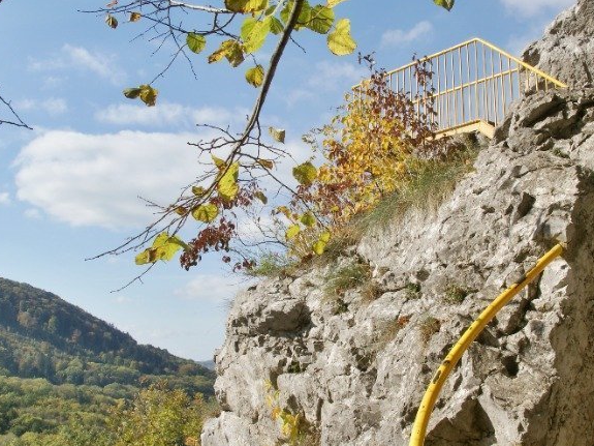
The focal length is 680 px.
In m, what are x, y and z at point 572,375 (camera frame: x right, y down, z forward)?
(1.86, 1.03, 4.42)

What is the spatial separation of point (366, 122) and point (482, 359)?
5371 millimetres

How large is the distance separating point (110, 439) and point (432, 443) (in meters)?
35.2

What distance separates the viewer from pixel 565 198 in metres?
4.86

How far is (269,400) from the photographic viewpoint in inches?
321

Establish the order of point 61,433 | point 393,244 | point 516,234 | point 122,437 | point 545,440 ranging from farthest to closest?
point 61,433 > point 122,437 > point 393,244 > point 516,234 > point 545,440

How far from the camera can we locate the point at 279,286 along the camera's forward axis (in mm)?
8938

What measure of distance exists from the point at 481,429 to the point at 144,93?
3146 mm

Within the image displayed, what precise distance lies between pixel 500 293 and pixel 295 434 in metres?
3.41

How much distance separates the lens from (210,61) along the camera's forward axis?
8.06 feet

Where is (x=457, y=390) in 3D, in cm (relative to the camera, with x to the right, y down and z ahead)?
(109, 114, 453)

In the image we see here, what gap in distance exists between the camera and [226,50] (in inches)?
95.6

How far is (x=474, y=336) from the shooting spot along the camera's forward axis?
4.29 meters

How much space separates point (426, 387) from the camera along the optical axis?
186 inches

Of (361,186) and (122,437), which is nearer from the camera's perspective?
(361,186)

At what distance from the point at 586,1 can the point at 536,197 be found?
4649mm

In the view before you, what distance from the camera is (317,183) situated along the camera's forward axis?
972 cm

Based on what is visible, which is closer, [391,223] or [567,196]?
[567,196]

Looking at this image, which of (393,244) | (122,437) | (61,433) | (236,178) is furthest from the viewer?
(61,433)

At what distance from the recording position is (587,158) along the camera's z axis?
5.16m

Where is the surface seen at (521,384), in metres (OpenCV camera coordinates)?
(1.47, 1.06, 4.32)

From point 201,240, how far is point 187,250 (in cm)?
243

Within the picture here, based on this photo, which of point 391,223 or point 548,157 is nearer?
point 548,157
